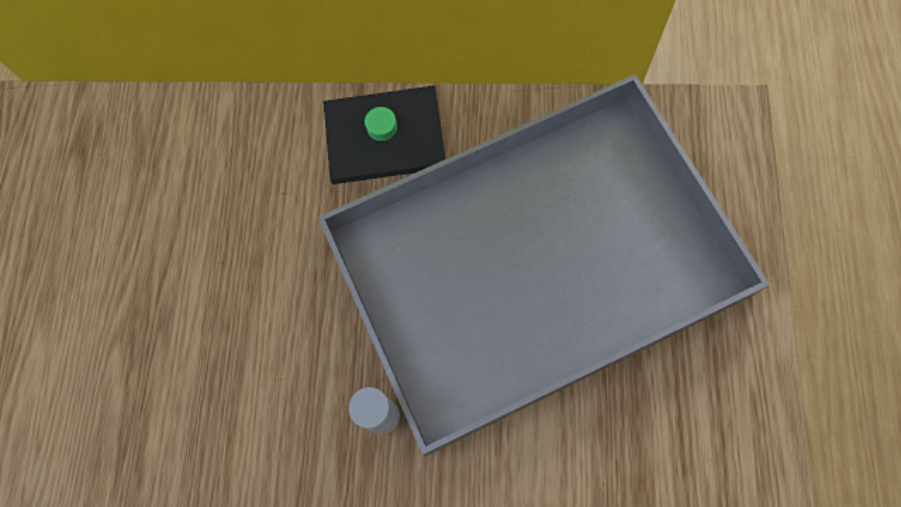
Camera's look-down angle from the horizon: 72°
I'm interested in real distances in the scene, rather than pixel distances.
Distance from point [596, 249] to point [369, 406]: 19 cm
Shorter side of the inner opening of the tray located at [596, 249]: 16 cm
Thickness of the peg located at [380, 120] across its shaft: 2 cm
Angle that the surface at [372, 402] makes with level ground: 0°
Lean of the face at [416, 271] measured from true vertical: 90°
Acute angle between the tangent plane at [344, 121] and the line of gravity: 90°
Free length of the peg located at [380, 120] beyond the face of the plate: 1 cm
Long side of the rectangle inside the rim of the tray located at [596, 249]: 24 cm
